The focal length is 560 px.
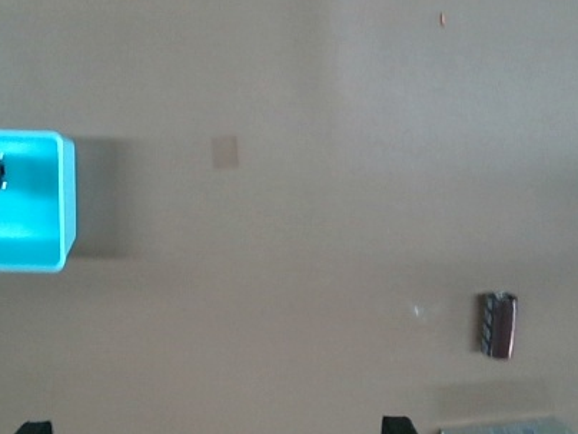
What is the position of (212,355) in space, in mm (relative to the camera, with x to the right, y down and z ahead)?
(-75, 135, 536)

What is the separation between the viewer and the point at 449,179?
0.540m

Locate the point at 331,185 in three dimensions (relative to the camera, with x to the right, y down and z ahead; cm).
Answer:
(3.9, -2.9, 52.4)

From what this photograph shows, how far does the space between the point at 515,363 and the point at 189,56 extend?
446mm

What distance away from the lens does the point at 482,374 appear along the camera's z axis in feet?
1.907

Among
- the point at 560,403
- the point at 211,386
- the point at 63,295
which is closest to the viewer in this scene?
the point at 63,295

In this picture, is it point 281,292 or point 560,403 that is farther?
point 560,403

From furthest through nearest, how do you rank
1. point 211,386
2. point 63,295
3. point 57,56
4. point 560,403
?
point 560,403 > point 211,386 > point 63,295 > point 57,56

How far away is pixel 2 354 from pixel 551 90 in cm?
57.7

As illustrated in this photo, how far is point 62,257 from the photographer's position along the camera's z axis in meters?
0.431

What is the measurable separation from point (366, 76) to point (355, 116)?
3.7 cm

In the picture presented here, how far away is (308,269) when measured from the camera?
53.5 cm

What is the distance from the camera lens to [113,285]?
1.673 feet

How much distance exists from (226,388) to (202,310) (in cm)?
8.5

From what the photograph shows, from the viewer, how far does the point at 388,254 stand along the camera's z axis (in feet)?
1.785

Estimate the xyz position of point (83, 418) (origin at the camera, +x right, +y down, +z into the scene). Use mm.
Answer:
(-201, 197, 528)

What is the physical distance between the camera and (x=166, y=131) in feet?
1.620

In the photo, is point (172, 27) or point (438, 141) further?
point (438, 141)

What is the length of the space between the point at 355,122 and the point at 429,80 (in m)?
0.079

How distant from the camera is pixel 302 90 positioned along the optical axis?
1.657ft

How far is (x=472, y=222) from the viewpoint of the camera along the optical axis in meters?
0.551

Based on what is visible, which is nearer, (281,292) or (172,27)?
(172,27)

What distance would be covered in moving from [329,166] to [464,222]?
0.145 m
